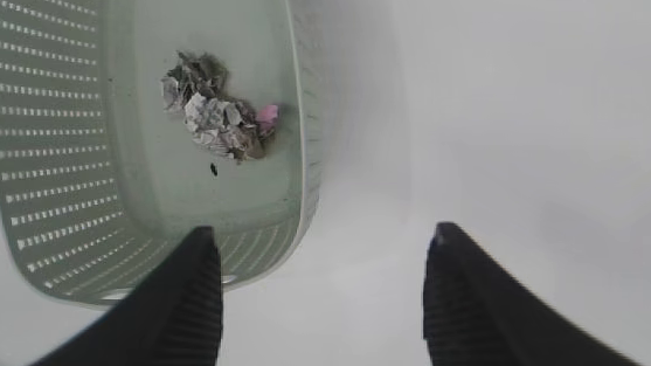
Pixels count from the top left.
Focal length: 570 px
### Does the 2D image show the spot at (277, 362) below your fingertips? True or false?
True

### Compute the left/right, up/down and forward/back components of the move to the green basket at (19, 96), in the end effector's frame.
15.4 centimeters to the left / 4.1 centimeters down / 18.6 centimeters forward

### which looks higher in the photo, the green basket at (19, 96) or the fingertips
The green basket at (19, 96)

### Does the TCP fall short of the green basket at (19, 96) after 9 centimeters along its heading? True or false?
True

